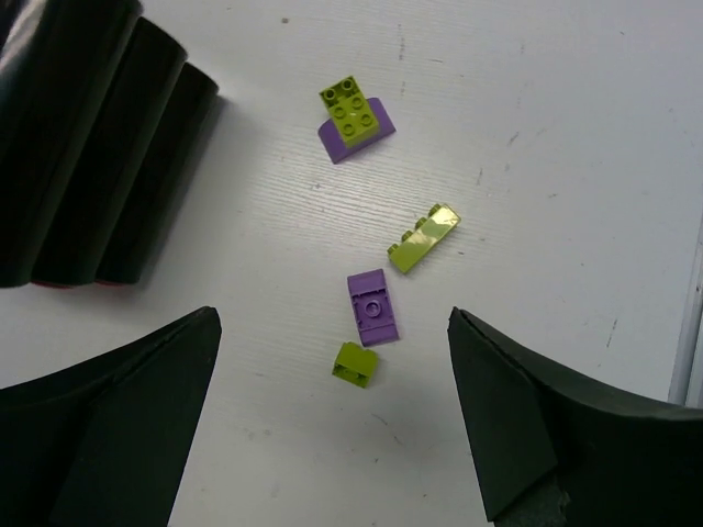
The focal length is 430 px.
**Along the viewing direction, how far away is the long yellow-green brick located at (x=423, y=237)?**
34.8 centimetres

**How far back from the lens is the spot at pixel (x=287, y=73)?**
39.4 centimetres

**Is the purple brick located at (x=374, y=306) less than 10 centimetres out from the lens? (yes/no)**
no

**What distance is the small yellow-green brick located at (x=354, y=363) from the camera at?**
34.9 centimetres

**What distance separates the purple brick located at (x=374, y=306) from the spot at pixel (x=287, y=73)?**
22.8 centimetres

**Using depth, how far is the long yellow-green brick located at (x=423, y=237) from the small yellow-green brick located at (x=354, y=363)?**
11.6 centimetres

